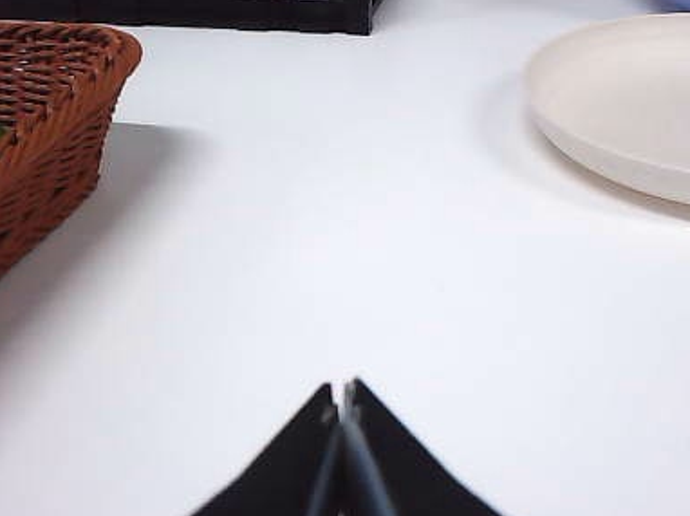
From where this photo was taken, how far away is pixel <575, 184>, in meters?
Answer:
approx. 0.383 meters
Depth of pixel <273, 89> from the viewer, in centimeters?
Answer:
approx. 49.3 centimeters
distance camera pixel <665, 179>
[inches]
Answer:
approx. 13.2 inches
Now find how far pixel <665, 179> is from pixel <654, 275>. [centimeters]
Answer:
approx. 4.3 centimeters
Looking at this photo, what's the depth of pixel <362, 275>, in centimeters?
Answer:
approx. 33.3 centimeters
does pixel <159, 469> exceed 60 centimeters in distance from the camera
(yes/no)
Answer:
no
